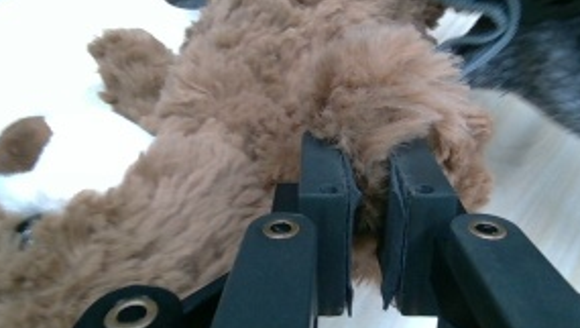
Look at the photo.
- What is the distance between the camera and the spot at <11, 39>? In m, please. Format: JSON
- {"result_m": 0.305}
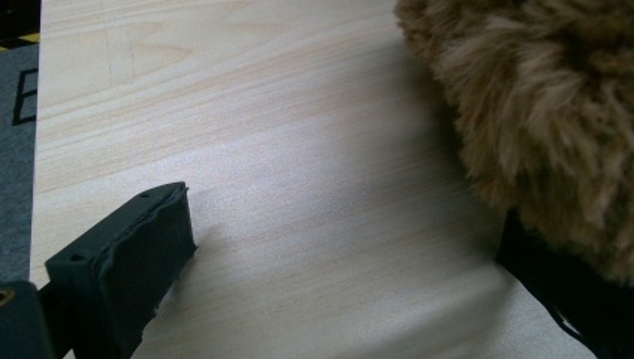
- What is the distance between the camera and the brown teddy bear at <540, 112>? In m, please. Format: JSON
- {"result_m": 0.047}
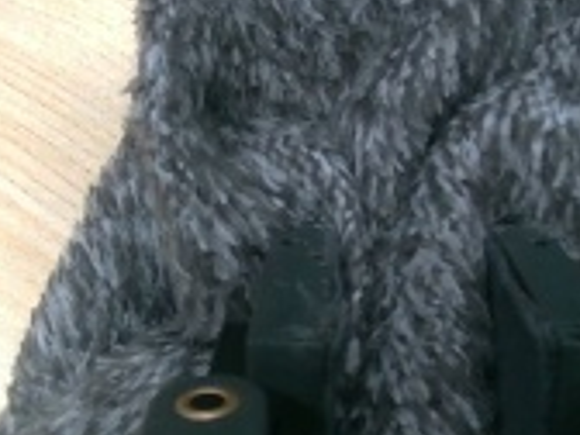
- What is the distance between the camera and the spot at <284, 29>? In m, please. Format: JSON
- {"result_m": 0.125}
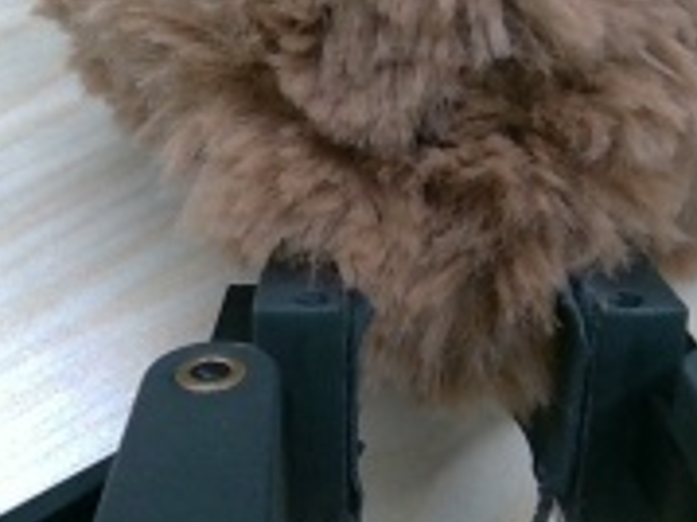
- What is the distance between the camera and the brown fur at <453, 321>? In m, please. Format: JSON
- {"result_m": 0.086}
